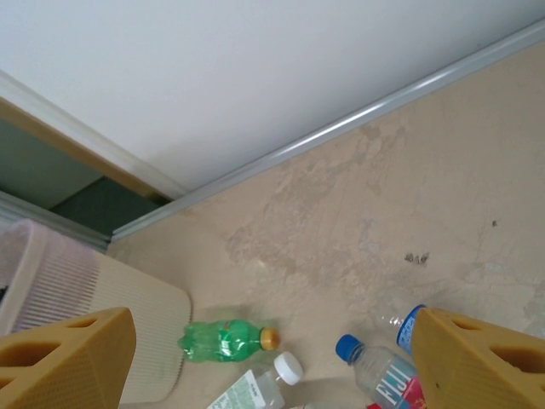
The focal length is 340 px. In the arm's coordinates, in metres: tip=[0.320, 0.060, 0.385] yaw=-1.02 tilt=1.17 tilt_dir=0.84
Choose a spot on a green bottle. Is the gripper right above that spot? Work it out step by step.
Green bottle: at (220, 341)
Where the gripper would land: (475, 406)
Offset right in the image: about -0.308 m
Offset up in the image: about 0.091 m
Image right, in the arm's axes = (cos(yaw), sin(yaw)) = (cos(-1.02), sin(-1.02)) = (0.523, -0.852)
Image up, in the arm's axes = (-sin(yaw), cos(yaw)) = (0.852, 0.523)
Move = offset right * image right + offset up * image up = -0.308 * (0.523, -0.852) + 0.091 * (0.852, 0.523) = (-0.084, 0.310) m
New position = tip + move = (0.320, 0.060) + (-0.084, 0.310) = (0.236, 0.370) m
Distance to move = sqrt((-0.084)^2 + 0.310^2) = 0.321 m
Lined up (within 0.02 m)? 0.321 >= 0.02, so no
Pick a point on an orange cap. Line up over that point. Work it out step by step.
Orange cap: at (269, 336)
Where the gripper would land: (475, 406)
Offset right in the image: about -0.236 m
Offset up in the image: about 0.093 m
Image right, in the arm's axes = (cos(yaw), sin(yaw)) = (cos(-1.02), sin(-1.02)) = (0.523, -0.852)
Image up, in the arm's axes = (-sin(yaw), cos(yaw)) = (0.852, 0.523)
Move = offset right * image right + offset up * image up = -0.236 * (0.523, -0.852) + 0.093 * (0.852, 0.523) = (-0.044, 0.250) m
New position = tip + move = (0.320, 0.060) + (-0.044, 0.250) = (0.276, 0.310) m
Distance to move = sqrt((-0.044)^2 + 0.250^2) = 0.254 m
Lined up before the move (within 0.02 m)? 0.254 >= 0.02, so no
